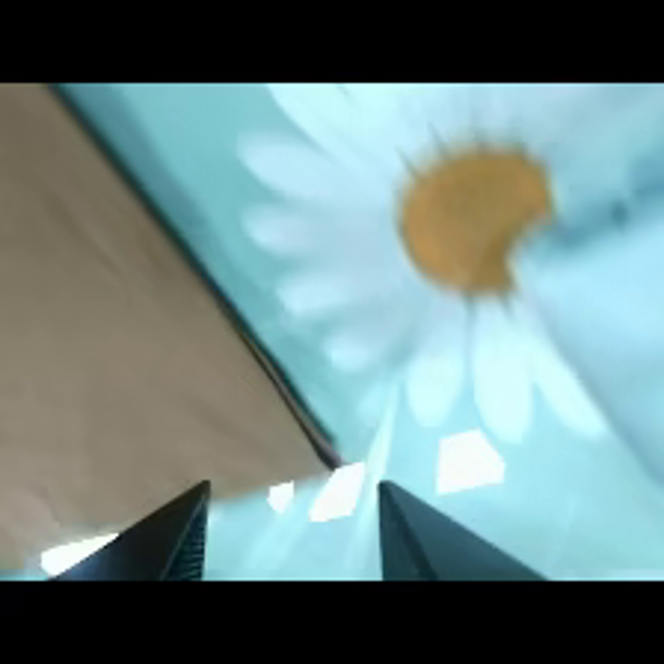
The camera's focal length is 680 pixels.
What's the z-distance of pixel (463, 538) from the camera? Approximately 15.2 cm
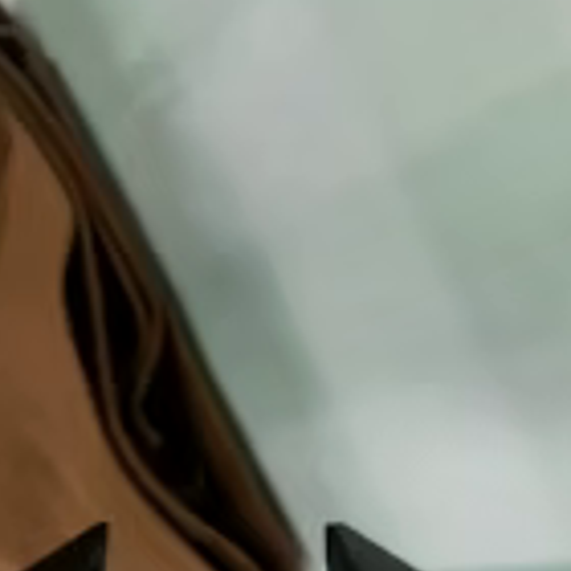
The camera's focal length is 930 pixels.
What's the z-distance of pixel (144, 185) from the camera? Approximately 23.5 cm
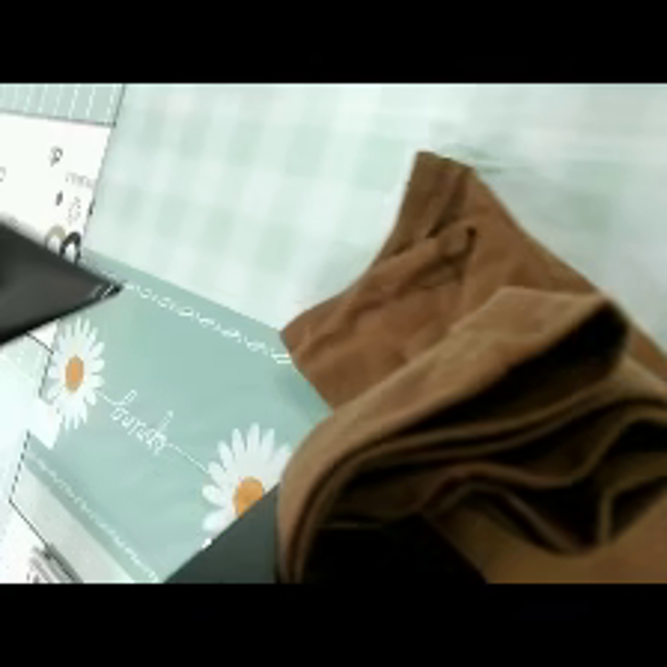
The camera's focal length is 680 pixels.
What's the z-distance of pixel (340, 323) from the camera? Approximately 47.3 cm
